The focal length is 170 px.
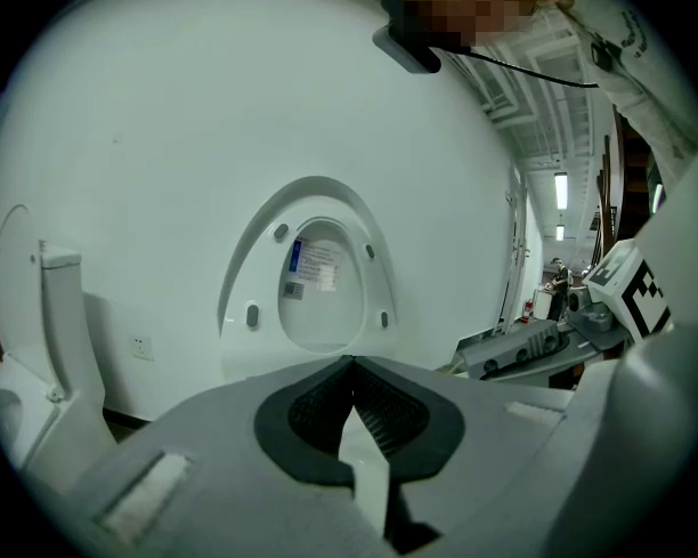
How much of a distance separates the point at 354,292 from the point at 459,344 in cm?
112.0

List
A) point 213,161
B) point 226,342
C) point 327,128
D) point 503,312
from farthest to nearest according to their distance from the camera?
point 503,312, point 327,128, point 213,161, point 226,342

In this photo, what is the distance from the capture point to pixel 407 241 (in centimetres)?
68.1

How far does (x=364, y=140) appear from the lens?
1.659 ft

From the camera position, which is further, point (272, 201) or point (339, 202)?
point (339, 202)

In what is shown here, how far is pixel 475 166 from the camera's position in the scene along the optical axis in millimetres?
878

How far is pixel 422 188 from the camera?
26.36 inches

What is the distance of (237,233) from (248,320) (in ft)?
0.853

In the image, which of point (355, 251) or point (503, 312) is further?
point (503, 312)

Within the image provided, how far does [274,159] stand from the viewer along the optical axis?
39.7cm

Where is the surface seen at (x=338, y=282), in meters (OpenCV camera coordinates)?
(-0.029, 0.009, 0.456)

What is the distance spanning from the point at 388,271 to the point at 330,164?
37.2 cm

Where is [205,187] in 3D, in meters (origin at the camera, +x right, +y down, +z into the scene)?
(-0.370, -0.235, 0.334)

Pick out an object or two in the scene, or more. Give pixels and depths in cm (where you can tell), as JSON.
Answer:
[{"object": "wall socket", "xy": [140, 346]}, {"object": "printed label", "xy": [314, 268], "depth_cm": 42.7}, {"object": "raised toilet seat", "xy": [252, 271], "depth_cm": 29.6}]

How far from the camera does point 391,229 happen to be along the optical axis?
630mm

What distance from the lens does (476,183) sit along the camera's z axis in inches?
35.46

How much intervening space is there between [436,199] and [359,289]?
2.071 feet

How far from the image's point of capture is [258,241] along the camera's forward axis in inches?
12.32
